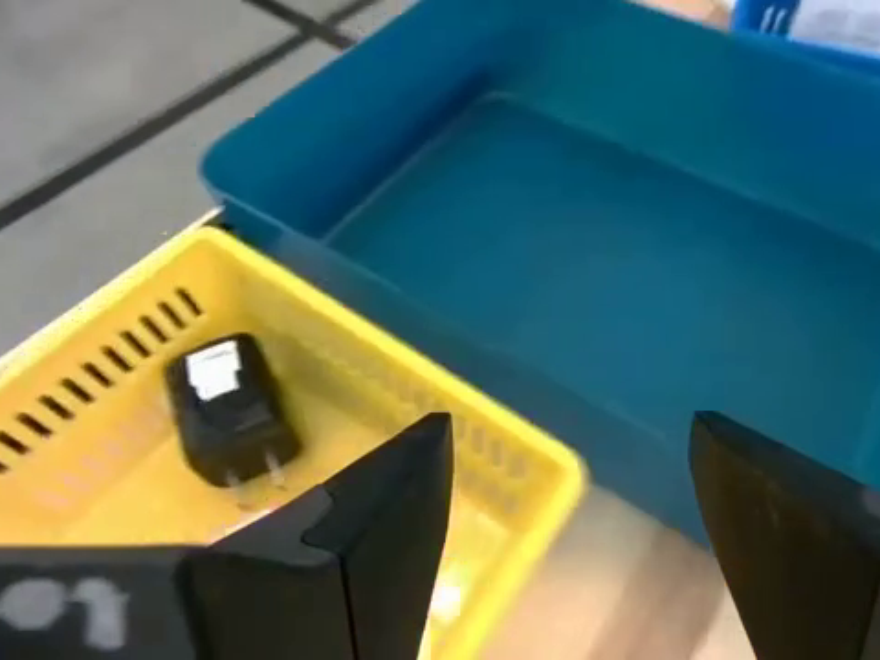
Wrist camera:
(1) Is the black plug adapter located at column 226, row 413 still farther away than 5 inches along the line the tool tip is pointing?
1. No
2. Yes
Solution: 1
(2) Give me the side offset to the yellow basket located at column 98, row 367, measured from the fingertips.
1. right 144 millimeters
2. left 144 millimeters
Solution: 2
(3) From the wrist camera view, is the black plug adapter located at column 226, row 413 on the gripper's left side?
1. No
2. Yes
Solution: 2
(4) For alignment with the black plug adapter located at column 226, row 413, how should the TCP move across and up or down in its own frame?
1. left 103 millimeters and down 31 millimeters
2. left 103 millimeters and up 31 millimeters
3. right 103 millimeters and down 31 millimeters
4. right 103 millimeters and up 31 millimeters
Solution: 1
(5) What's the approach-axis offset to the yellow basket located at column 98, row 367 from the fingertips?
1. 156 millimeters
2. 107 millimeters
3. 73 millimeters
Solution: 3
